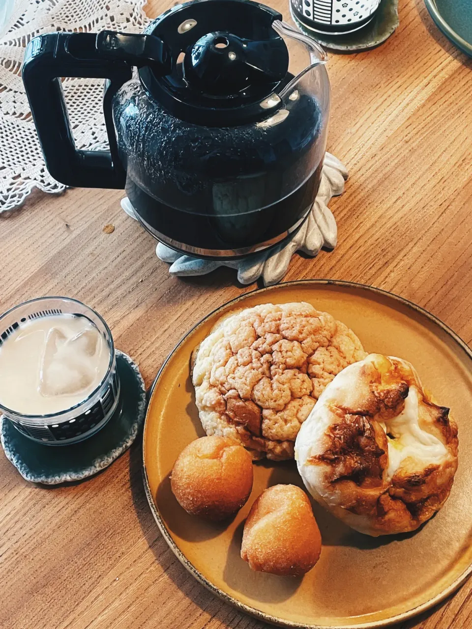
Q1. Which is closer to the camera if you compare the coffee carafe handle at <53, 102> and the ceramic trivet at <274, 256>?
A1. The coffee carafe handle

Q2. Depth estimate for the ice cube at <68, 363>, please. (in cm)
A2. 58.4 centimetres

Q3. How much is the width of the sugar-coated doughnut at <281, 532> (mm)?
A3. 42 millimetres

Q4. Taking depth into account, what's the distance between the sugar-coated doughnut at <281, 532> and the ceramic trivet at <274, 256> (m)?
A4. 0.213 metres

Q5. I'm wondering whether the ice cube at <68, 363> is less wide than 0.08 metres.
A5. Yep

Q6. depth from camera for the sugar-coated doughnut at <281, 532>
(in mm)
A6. 537 millimetres

